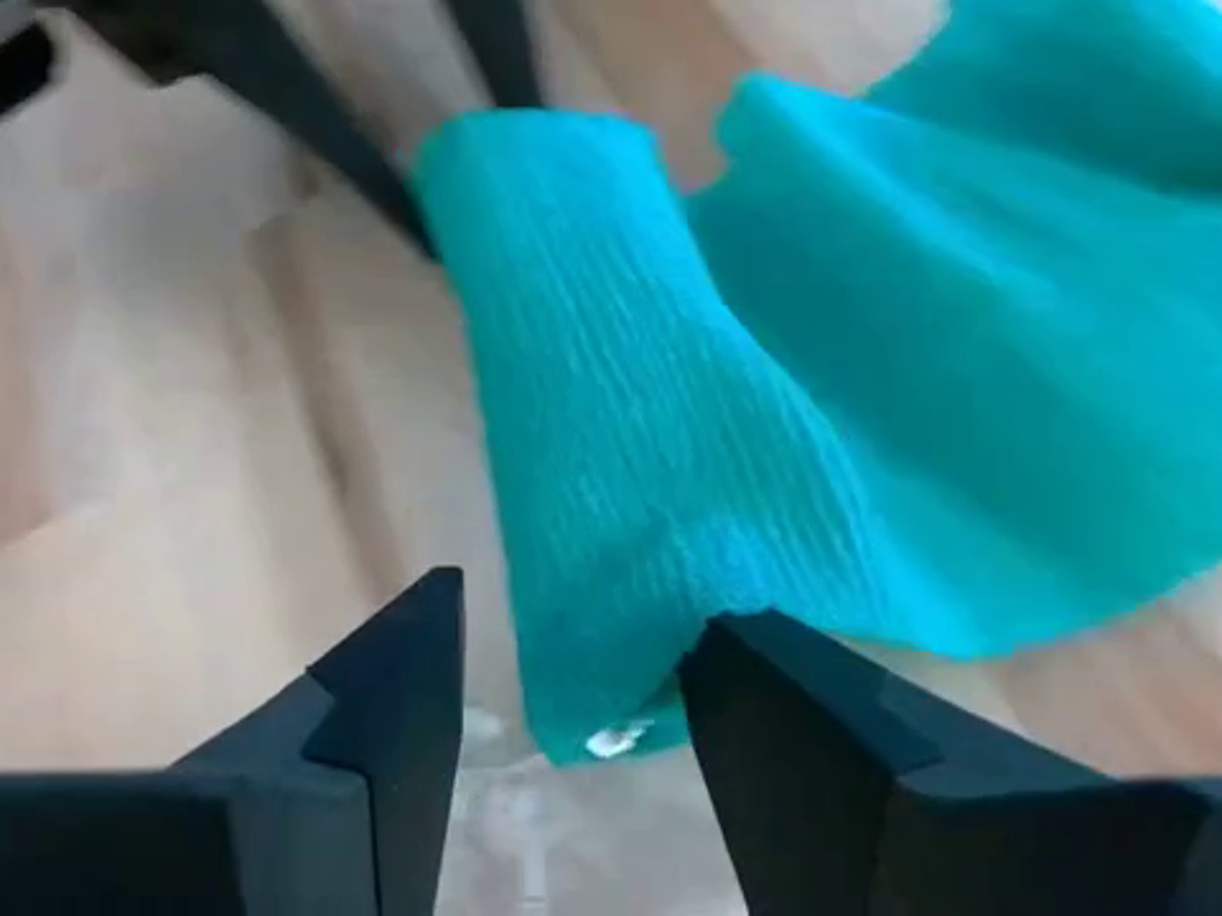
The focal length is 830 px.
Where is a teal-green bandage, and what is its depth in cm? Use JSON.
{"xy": [887, 382], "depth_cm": 12.9}
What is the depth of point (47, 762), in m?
0.158
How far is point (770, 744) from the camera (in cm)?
7.7
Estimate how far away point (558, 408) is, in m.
0.113
